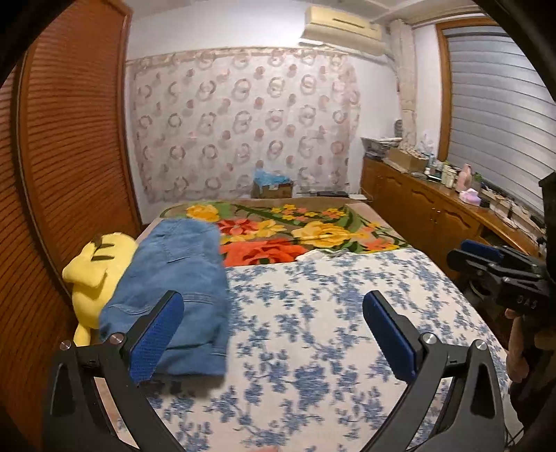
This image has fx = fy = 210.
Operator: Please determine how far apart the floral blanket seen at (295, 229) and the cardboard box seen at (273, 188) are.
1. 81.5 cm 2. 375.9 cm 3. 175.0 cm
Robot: 1. 81.5 cm
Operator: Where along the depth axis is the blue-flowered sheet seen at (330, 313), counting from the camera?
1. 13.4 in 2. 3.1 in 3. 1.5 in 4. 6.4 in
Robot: 1. 13.4 in
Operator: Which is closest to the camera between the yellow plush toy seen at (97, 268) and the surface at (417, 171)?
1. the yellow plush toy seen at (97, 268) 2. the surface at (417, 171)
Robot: 1. the yellow plush toy seen at (97, 268)
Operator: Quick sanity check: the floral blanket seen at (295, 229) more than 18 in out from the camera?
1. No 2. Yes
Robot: 2. Yes
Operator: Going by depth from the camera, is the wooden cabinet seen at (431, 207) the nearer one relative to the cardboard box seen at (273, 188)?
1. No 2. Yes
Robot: 2. Yes
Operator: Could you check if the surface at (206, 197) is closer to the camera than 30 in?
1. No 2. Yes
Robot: 1. No
